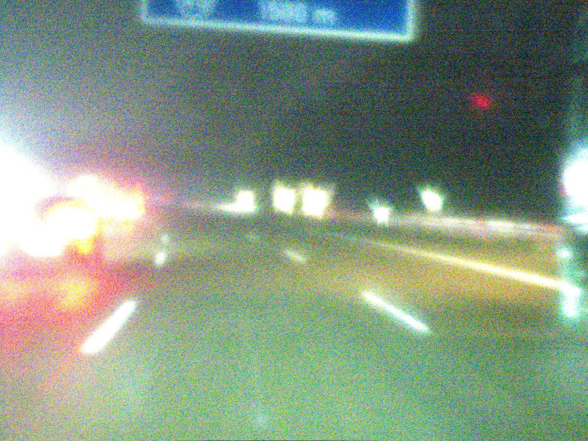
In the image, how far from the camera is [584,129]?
12050 millimetres

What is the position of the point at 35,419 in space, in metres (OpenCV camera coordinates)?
(-1.79, 1.37, 8.69)

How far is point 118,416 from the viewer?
8.76 metres

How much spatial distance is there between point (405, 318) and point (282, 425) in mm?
8639

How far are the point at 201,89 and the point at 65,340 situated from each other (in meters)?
16.9

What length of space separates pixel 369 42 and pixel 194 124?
181 inches

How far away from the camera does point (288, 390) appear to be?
1009 cm

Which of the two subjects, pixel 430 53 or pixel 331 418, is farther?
pixel 430 53

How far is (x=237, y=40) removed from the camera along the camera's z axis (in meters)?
29.8

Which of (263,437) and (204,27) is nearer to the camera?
(263,437)

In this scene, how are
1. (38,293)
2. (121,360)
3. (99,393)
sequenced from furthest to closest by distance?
1. (38,293)
2. (121,360)
3. (99,393)

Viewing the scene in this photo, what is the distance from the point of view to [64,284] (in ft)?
78.4

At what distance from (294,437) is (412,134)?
22.5 meters

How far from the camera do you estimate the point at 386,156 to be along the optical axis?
3067cm

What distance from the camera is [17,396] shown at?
31.7ft

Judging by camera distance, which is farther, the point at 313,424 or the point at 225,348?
the point at 225,348

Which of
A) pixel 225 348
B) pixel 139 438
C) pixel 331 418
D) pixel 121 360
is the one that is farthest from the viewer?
pixel 225 348

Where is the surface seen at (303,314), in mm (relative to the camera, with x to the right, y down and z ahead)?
(120, 1218, 16444)

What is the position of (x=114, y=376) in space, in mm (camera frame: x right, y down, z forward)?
(-1514, 1310, 10609)

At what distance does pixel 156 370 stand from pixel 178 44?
19.5 metres

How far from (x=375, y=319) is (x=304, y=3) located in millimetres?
14648

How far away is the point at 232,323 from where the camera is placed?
15423mm

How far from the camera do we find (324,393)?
9974 millimetres
